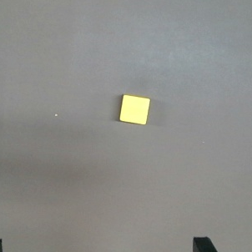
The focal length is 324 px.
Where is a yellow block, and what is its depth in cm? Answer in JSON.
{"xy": [134, 109], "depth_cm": 61.1}
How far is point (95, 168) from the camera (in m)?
0.671
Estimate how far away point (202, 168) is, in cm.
67.0
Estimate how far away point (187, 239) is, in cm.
69.4
